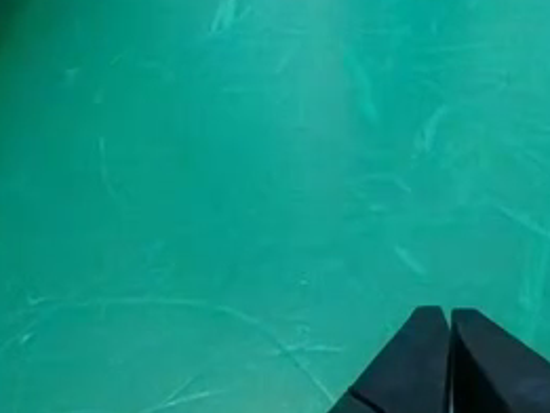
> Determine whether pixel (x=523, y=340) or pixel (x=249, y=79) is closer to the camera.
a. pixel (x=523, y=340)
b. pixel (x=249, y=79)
a
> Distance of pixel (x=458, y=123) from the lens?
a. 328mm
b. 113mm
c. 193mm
c
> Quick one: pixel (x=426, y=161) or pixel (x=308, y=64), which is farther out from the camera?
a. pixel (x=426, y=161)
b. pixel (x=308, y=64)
b
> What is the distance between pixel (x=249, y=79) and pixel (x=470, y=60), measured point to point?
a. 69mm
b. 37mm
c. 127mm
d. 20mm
a
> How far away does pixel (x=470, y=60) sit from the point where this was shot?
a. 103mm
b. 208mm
b
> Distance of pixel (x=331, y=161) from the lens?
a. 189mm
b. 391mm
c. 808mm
a
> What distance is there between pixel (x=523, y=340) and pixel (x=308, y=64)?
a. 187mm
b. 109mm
b
